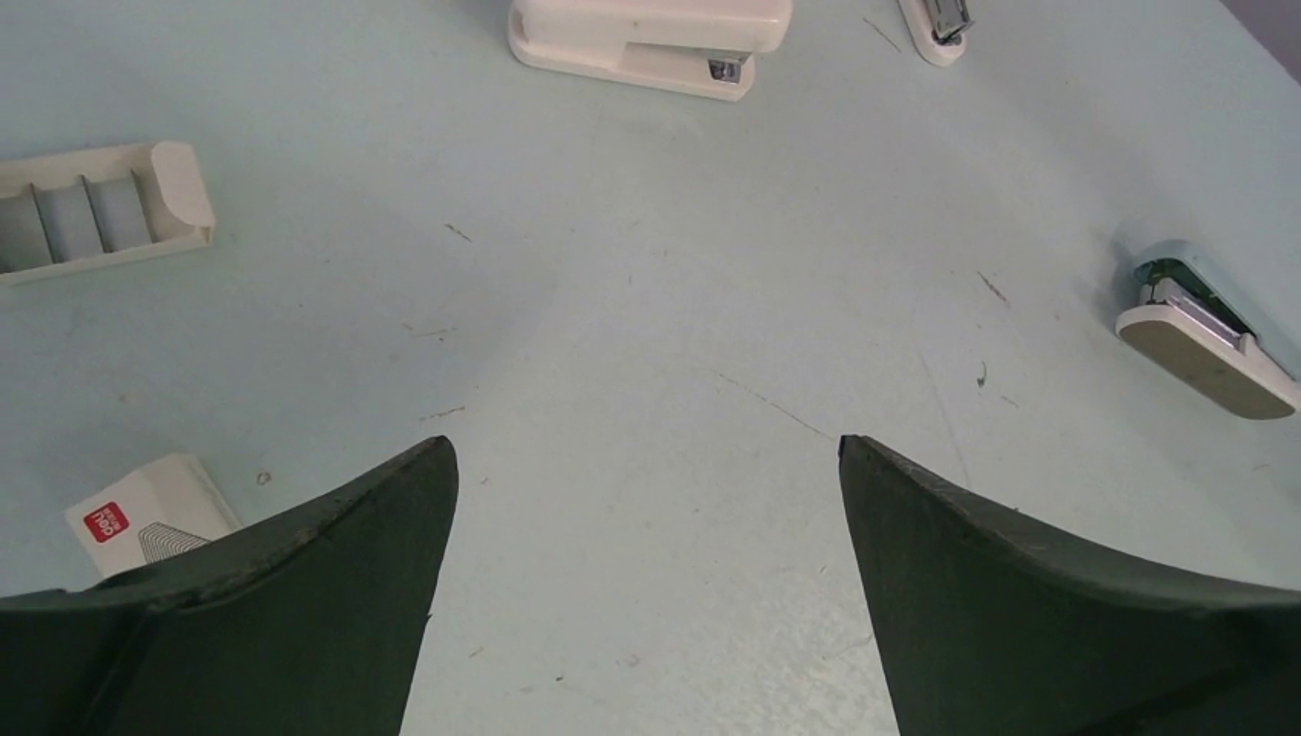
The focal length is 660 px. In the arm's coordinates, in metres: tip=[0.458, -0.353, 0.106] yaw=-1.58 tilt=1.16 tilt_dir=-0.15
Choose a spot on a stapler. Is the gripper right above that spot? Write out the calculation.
Stapler: pixel (666, 45)
Where the gripper would land: (569, 482)
Gap right in the image ≈ 0.032 m
Gap up in the image ≈ 0.178 m
Image right, in the arm's axes = (cos(yaw), sin(yaw)) = (cos(-1.58), sin(-1.58)) = (-0.009, -1.000)
Image up, in the arm's axes = (-sin(yaw), cos(yaw)) = (1.000, -0.009)
Move = gap right * image right + gap up * image up = 0.032 * (-0.009, -1.000) + 0.178 * (1.000, -0.009) = (0.178, -0.034) m
Target = tip + move = (0.458, -0.353) + (0.178, -0.034) = (0.636, -0.387) m
Length of the move = sqrt(0.178^2 + (-0.034)^2) = 0.181 m
Lined up (within 0.02 m)? 0.181 >= 0.02, so no
